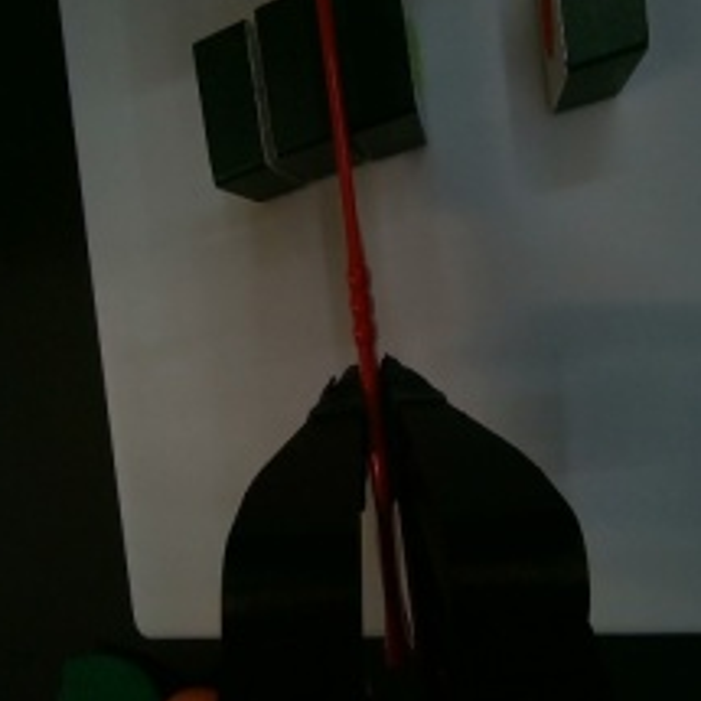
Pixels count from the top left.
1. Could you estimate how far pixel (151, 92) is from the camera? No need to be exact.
Approx. 0.21 m.
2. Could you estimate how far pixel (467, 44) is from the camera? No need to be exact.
Approx. 0.18 m.
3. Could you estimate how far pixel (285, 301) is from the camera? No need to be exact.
Approx. 0.20 m.
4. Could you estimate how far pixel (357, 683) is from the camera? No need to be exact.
Approx. 0.07 m.
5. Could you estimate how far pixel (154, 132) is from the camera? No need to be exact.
Approx. 0.21 m.
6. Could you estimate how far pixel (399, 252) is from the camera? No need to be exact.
Approx. 0.19 m.
